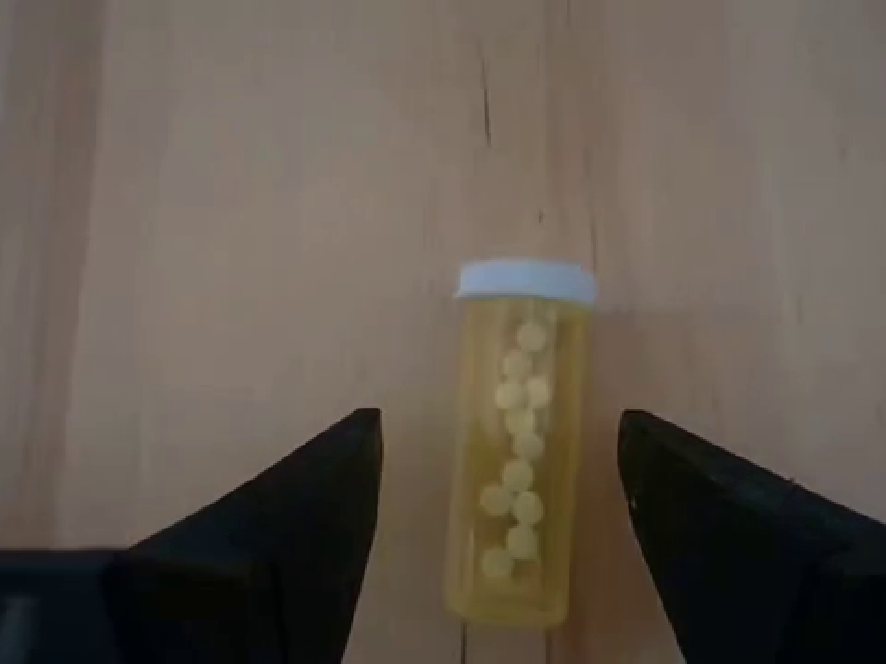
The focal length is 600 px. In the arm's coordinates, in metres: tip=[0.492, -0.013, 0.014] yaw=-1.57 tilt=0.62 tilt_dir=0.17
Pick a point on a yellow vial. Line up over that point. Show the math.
Yellow vial: at (517, 462)
Going straight down, the gripper lands at: (511, 446)
Error right in the picture ~ 0.001 m
Error up in the picture ~ -0.003 m
Picture right, in the arm's axes = (cos(yaw), sin(yaw)) = (cos(-1.57), sin(-1.57)) = (0.001, -1.000)
Picture up, in the arm's axes = (-sin(yaw), cos(yaw)) = (1.000, 0.001)
Move = error right * picture right + error up * picture up = 0.001 * (0.001, -1.000) + (-0.003) * (1.000, 0.001) = (-0.003, -0.001) m
Target = tip + move = (0.492, -0.013) + (-0.003, -0.001) = (0.489, -0.014) m
Distance to move = sqrt((-0.003)**2 + (-0.001)**2) = 0.003 m
Lined up before the move (within 0.02 m)? 0.003 < 0.02, so yes
